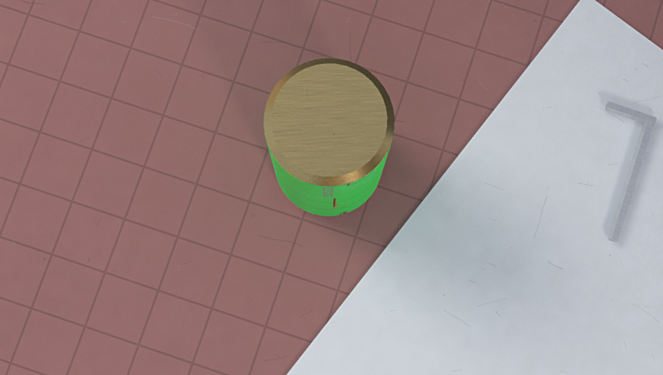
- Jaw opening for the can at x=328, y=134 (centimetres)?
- About 6.5 cm
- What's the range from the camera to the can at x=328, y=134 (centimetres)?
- About 50.0 cm
